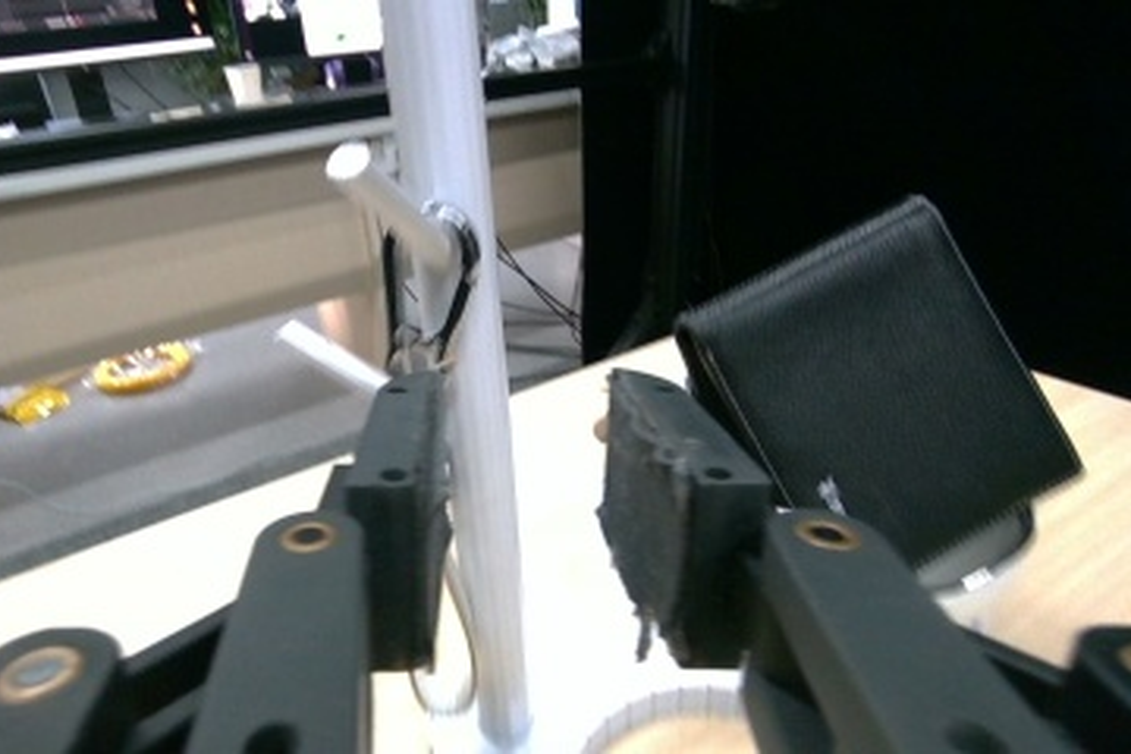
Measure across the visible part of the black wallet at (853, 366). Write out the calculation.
True span ≈ 11.0 cm
Endpoints: (791, 259), (955, 541)
Span in the image = sqrt((955 - 791)^2 + (541 - 259)^2) = 326 px
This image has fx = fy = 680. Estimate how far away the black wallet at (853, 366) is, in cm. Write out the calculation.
Depth = focal length * true span / span in the image = 680 * 11.0 / 326 = 22.9 cm
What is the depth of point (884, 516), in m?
0.230
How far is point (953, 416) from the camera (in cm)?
23.4
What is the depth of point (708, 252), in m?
1.681
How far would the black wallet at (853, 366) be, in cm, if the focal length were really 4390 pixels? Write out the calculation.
Depth = focal length * true span / span in the image = 4390 * 11.0 / 326 = 148.1 cm
